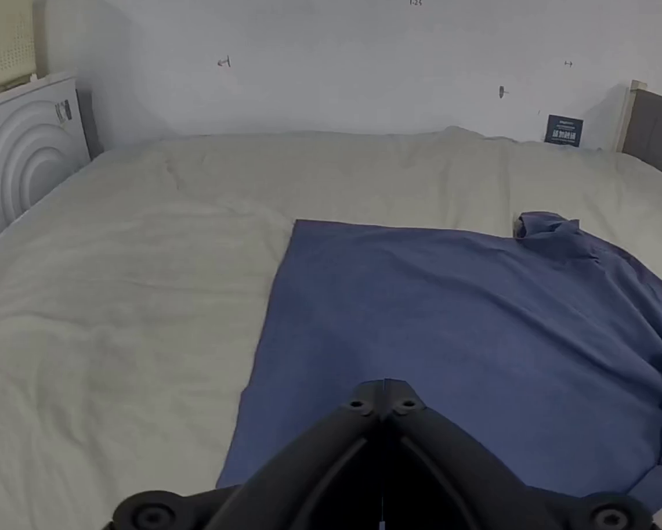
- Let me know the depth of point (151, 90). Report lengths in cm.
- 103.2 cm
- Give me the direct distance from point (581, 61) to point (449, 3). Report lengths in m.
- 0.572 m
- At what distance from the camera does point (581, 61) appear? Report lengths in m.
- 0.830 m
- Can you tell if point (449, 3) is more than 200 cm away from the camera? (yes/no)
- No
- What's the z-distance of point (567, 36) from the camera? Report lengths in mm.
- 787 mm
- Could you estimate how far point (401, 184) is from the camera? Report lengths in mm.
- 664 mm
